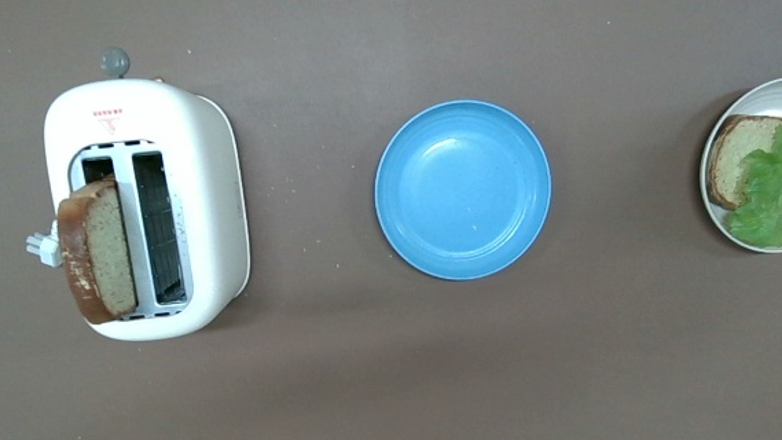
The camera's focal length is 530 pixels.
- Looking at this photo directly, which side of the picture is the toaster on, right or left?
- Left
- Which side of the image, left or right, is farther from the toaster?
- Right
